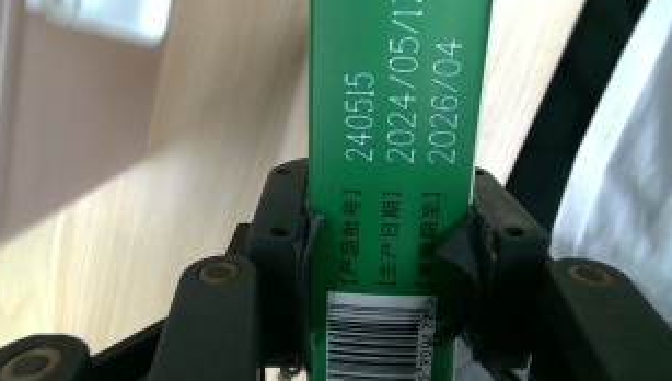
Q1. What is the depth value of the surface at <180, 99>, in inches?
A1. About 9.7 in.

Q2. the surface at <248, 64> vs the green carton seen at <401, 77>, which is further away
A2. My answer is the surface at <248, 64>.

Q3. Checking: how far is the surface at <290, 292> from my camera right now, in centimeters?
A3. I'd say 7.9 cm.

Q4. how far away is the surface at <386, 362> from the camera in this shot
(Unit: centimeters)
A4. 9.0 cm, roughly.

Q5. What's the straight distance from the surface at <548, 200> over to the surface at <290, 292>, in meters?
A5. My estimate is 0.266 m.

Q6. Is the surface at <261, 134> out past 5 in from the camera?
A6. Yep.

